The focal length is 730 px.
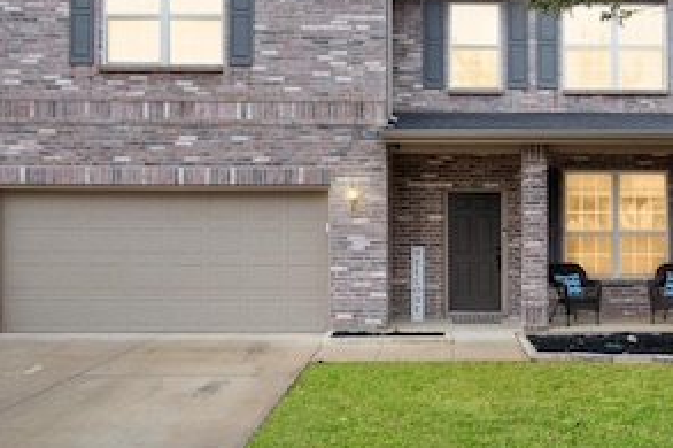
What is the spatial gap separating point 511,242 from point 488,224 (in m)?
0.51

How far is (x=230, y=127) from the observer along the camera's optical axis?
11739 mm

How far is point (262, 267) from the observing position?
469 inches

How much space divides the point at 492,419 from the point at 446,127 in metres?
5.99

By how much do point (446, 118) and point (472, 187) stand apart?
51.6 inches

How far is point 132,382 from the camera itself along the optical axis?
8.24 metres

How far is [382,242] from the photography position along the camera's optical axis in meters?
11.4

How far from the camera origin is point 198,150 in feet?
38.7

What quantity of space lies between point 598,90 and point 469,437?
857 cm

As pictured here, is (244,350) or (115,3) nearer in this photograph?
(244,350)

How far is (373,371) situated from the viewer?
8.35m

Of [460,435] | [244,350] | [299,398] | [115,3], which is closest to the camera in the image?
[460,435]

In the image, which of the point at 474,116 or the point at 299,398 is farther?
the point at 474,116

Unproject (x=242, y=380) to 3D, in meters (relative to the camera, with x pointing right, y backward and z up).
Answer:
(-0.98, -8.14, -1.70)

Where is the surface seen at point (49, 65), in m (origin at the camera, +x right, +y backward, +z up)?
(-4.35, -12.12, 2.45)

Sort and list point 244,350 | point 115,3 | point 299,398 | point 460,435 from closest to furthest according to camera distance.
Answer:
point 460,435
point 299,398
point 244,350
point 115,3

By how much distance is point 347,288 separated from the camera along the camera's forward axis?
11.5m

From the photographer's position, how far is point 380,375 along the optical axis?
8.08 metres

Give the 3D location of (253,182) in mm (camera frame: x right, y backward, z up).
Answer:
(-1213, -11634, 636)

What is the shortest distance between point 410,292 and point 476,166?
2.48 meters

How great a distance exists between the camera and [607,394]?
6.81 meters

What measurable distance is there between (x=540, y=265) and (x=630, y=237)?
2309 millimetres

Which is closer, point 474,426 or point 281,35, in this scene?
point 474,426
